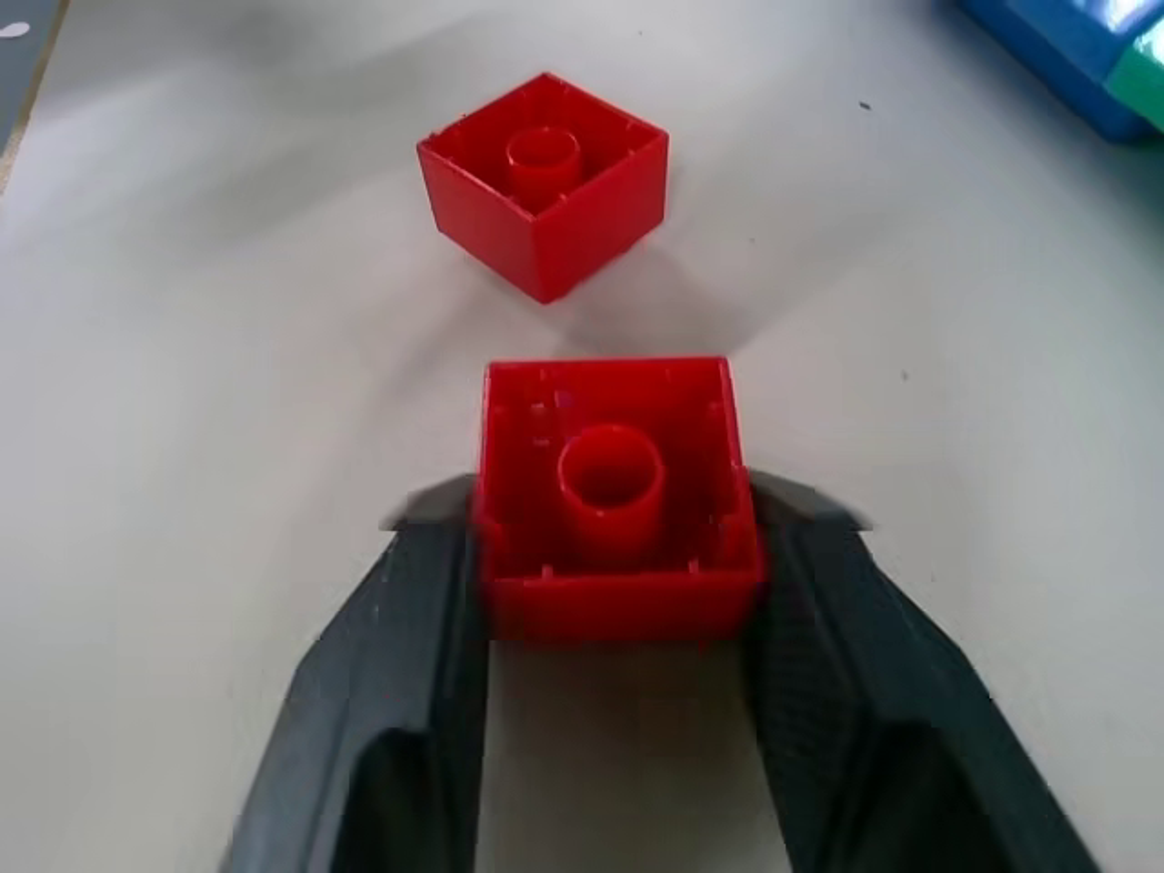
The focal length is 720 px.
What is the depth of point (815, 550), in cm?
7.2
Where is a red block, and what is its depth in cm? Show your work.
Position in the image: (548, 180)
Edges: (458, 243), (632, 116)
Size in the image = sqrt((632 - 458)^2 + (243 - 116)^2) = 215 px
Actual size: about 3.8 cm
Distance from the camera = focal length * actual size / size in the image = 720 * 3.8 / 215 = 12.7 cm
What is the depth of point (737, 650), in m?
0.090
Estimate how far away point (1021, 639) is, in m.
0.093
